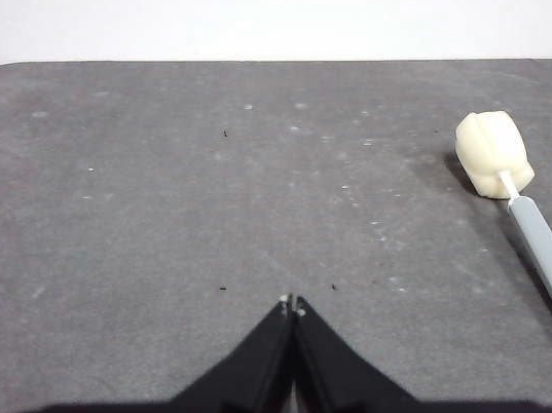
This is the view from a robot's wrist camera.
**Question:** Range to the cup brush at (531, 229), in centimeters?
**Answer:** 32.7cm

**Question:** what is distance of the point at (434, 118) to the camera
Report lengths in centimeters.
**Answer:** 56.0cm

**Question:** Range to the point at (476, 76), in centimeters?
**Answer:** 70.0cm

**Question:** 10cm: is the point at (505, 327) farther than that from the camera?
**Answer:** yes

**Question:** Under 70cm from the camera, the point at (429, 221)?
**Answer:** yes

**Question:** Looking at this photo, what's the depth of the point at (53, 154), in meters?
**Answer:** 0.467m

